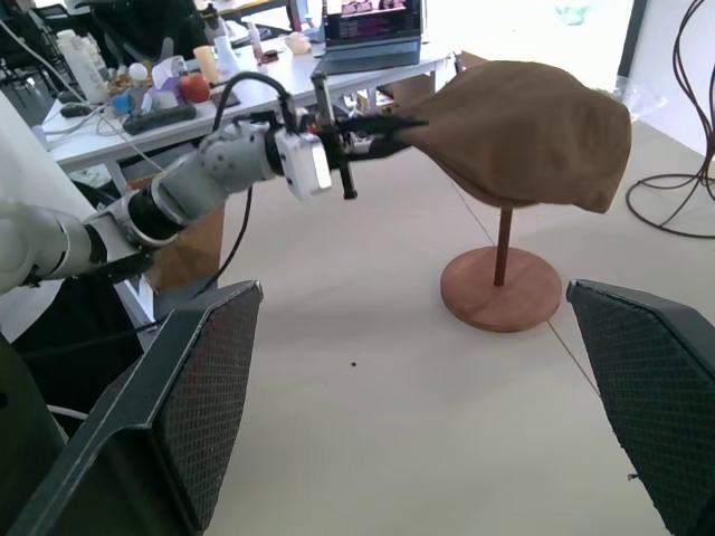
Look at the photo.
### At what distance from the camera does the surface at (359, 375) appear (m)?
approximately 0.477 meters

### Less than 0.7 meters from the camera: is that where the surface at (482, 323) is?
yes

### Using depth, how far is the surface at (482, 323) from the surface at (146, 139) (m)?
approximately 1.118 meters

